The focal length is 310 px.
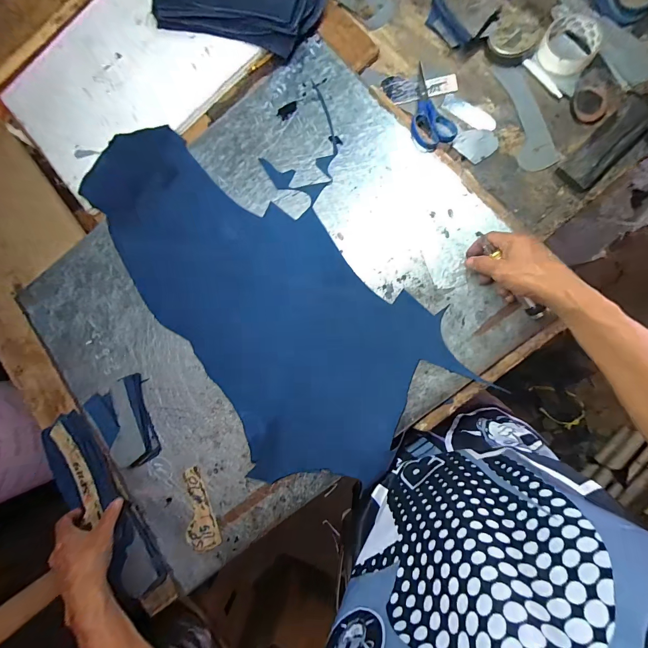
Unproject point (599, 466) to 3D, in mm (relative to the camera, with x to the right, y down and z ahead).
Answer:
(1086, 560, 1222)

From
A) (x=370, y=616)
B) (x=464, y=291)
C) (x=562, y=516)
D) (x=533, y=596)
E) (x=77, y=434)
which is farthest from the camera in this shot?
(x=77, y=434)

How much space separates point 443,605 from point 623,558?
126 millimetres

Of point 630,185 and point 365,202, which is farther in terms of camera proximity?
point 630,185

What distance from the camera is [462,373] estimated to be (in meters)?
0.463

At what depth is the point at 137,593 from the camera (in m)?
0.484

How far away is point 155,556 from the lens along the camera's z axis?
1.674 feet

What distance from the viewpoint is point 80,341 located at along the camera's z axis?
0.579 metres

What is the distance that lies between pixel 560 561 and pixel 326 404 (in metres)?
0.329

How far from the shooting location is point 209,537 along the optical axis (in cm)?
50.8

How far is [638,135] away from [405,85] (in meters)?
0.368

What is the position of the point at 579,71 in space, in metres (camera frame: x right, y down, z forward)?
(0.409, -0.404, 0.497)

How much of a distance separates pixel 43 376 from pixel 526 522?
76.9 cm

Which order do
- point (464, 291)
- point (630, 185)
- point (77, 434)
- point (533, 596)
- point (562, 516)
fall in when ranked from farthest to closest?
point (630, 185), point (77, 434), point (464, 291), point (562, 516), point (533, 596)

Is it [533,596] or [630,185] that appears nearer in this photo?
[533,596]

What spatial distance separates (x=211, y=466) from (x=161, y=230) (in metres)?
0.432

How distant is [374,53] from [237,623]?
6.167 ft

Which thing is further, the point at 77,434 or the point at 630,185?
the point at 630,185

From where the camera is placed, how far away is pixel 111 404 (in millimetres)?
540

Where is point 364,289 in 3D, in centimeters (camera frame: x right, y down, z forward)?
(6.6, -5.6, 50.2)

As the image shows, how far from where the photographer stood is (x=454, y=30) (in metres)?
0.516

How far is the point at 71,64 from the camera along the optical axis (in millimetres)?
595

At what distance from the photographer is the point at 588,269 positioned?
1271 mm
